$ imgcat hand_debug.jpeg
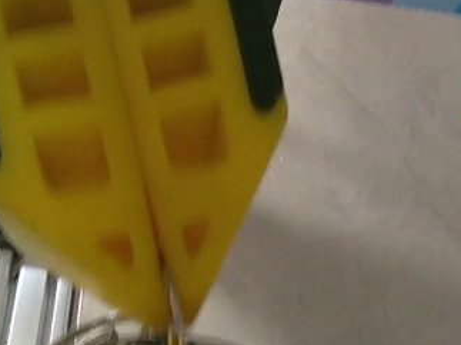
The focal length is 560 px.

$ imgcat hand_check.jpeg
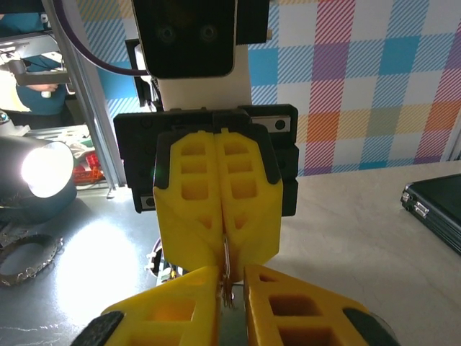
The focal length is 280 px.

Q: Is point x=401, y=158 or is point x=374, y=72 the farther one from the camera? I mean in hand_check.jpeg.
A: point x=401, y=158
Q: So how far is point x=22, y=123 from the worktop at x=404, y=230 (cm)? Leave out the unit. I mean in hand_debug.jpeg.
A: 48.0
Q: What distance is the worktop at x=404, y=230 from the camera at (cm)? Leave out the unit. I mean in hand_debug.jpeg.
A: 51.8
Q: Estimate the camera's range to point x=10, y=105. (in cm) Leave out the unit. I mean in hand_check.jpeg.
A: 90.0
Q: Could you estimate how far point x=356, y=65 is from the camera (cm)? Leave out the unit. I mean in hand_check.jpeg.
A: 71.1
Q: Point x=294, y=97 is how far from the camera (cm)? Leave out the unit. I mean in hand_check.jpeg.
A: 74.3
